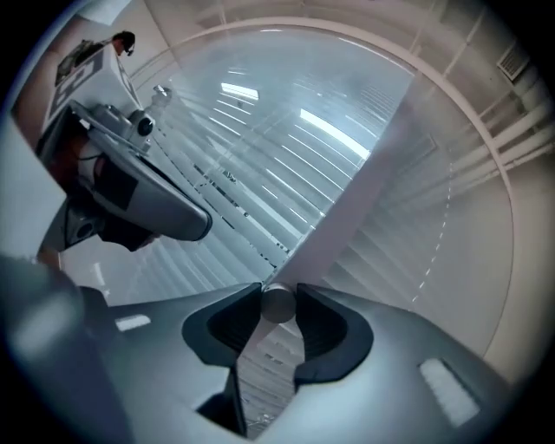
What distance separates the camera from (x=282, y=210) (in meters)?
0.17

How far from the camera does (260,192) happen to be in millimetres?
178

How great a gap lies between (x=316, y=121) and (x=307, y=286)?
9.89 inches

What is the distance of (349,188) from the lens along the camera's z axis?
4.45 inches

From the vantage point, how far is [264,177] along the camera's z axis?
18.2 cm

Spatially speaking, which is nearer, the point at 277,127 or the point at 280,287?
the point at 280,287

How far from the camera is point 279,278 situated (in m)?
0.11

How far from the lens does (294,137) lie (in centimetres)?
19.3

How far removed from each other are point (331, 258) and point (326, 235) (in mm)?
21

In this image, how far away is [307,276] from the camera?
10.4cm

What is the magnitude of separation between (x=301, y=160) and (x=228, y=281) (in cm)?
19.5

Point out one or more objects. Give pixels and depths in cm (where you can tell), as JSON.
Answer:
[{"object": "pale window post", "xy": [348, 190]}, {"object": "wand", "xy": [278, 310], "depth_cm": 9.4}]

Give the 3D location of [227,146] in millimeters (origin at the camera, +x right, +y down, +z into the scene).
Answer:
(-88, -128, 202)

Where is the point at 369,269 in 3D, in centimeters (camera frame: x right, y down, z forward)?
(11.9, 6.5, 14.4)

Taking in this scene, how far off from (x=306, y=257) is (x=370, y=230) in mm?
111

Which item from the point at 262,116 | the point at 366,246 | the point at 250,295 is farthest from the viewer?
the point at 262,116

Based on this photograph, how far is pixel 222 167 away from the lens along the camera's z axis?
19.3 centimetres

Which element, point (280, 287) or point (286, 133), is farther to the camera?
point (286, 133)
